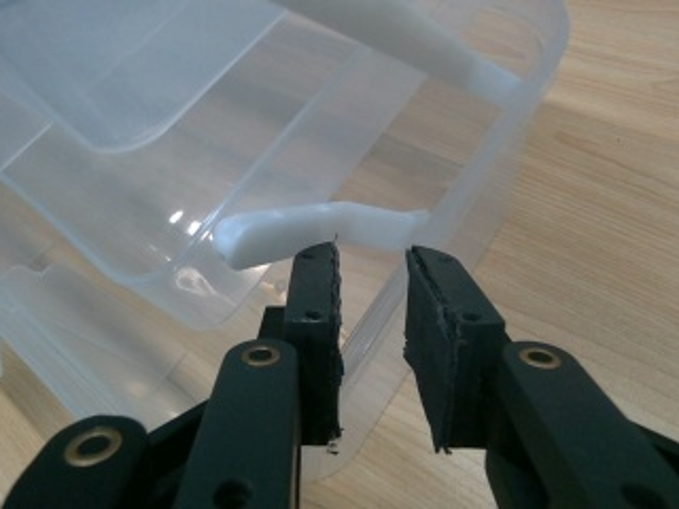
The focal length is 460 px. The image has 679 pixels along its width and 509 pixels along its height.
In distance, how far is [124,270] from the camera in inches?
9.95

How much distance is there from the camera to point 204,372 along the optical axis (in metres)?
0.215

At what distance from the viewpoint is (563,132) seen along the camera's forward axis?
24.9 centimetres

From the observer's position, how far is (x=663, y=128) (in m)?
0.239

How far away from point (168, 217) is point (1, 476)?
5.76 inches

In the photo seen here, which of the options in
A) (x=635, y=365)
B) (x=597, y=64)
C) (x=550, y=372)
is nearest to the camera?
(x=550, y=372)

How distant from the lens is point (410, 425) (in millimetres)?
190

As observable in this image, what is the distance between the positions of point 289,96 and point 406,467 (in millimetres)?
225

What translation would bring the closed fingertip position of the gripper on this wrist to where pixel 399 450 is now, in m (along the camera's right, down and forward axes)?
(0.017, 0.072, 0.073)

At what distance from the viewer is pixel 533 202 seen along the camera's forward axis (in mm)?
231

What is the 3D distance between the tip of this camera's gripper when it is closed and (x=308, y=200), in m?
0.146

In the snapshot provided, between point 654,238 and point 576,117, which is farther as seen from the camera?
point 576,117

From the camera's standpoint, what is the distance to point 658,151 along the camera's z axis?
23.3 centimetres

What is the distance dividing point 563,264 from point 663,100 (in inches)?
4.61

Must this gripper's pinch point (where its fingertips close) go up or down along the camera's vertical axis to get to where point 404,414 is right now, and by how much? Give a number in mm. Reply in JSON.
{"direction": "down", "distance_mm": 60}

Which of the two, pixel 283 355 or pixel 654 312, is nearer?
pixel 283 355

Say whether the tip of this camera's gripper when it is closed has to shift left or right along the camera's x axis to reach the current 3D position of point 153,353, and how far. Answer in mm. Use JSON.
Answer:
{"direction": "left", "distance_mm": 98}

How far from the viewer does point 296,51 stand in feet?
1.035

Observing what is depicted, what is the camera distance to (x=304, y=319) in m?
0.076

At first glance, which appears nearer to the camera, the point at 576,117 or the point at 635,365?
the point at 635,365

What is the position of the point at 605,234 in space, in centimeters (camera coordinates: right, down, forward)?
(12.4, -0.9, 21.6)

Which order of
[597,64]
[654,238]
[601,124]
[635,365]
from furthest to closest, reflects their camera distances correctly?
[597,64]
[601,124]
[654,238]
[635,365]

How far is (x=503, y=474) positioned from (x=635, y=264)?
178 mm

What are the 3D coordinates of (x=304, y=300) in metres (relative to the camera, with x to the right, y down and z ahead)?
(-0.006, 0.008, 0.083)

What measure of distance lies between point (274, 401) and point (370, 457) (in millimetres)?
142

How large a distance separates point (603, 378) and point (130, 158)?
28.4 centimetres

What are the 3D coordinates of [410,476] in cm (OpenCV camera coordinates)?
(2.8, 8.7, 18.0)
